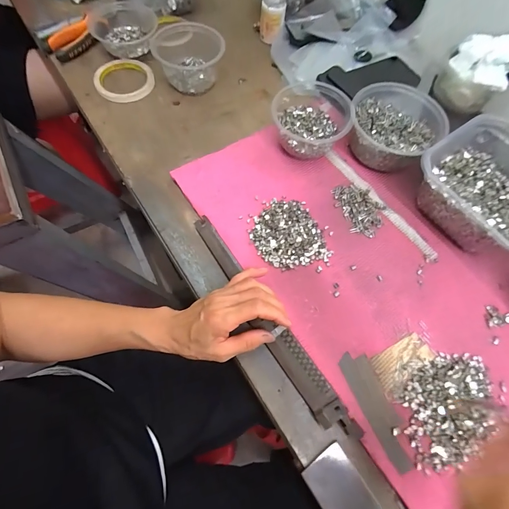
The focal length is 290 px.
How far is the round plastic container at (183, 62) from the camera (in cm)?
50.7
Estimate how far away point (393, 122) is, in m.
0.418
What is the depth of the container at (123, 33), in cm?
53.5
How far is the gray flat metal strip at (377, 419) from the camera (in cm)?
32.2
